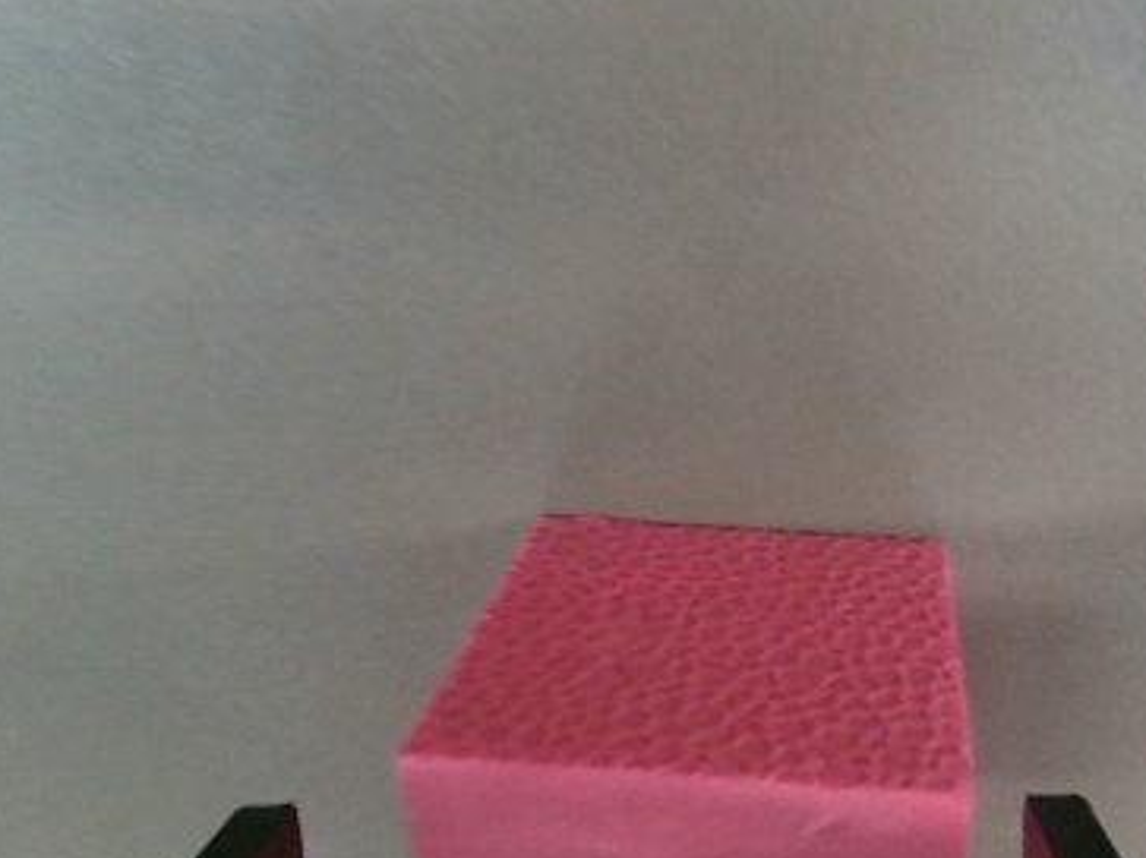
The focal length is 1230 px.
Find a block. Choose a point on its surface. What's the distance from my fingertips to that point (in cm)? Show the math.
Where the fingertips would meet: pixel (665, 821), depth ≈ 16.4 cm
Block: pixel (686, 764), depth ≈ 12.4 cm
Ahead = object depth - fingertip depth = 12.4 - 16.4 = -4.0 cm
Right of the fingertips ≈ 0.5 cm
Down from the fingertips ≈ -2.0 cm
Total distance = sqrt(ahead^2 + right^2 + down^2) = sqrt((-4.0)^2 + 0.5^2 + (-2.0)^2) = 4.5 cm
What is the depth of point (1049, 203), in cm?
16.2
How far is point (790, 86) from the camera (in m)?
0.16
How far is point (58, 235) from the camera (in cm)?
17.5
